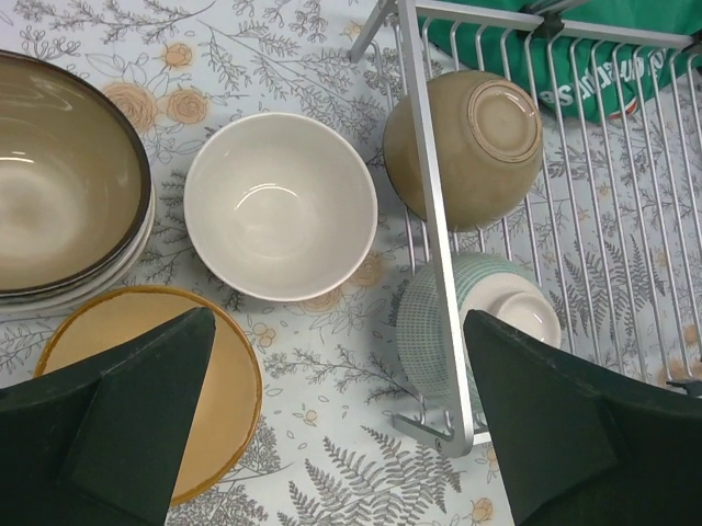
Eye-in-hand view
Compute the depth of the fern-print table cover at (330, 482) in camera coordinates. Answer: 30.4 centimeters
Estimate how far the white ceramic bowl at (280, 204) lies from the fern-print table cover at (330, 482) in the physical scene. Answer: 20.1 centimeters
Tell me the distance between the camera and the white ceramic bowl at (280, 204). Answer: 30.8 centimeters
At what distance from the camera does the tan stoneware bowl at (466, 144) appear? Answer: 25.1 centimeters
